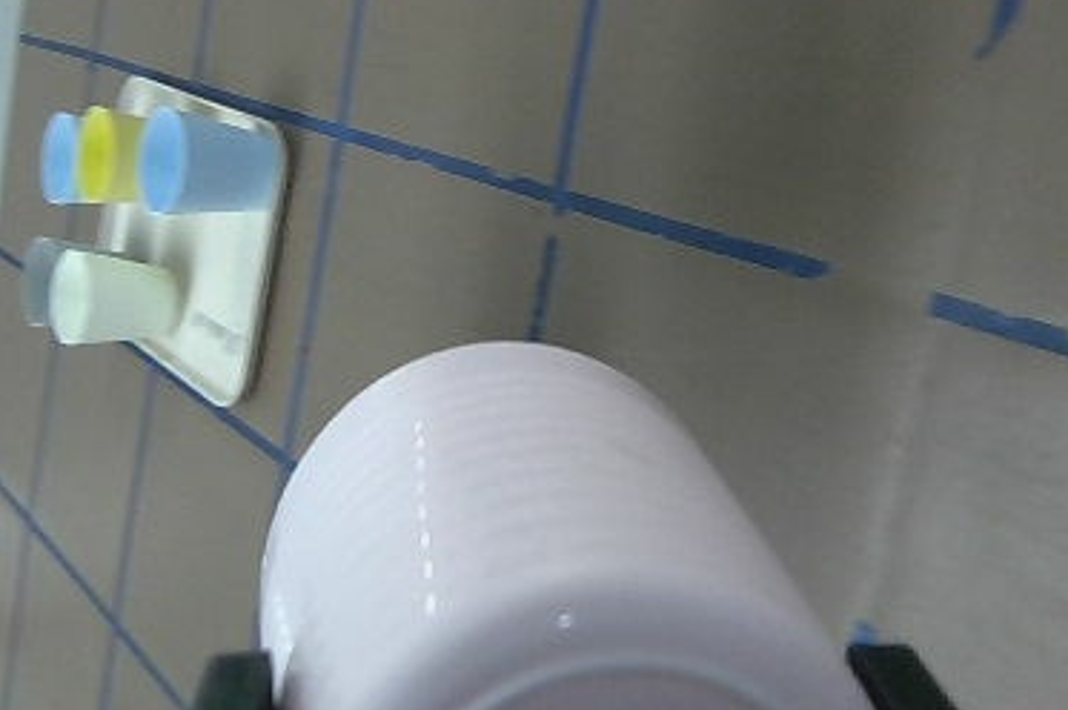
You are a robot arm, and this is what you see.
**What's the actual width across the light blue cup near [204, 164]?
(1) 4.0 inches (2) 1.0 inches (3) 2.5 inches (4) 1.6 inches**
(3)

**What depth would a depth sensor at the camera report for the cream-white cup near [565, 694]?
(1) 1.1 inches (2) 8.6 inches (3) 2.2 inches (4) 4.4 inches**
(4)

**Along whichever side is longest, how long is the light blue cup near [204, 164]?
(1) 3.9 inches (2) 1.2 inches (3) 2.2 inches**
(1)

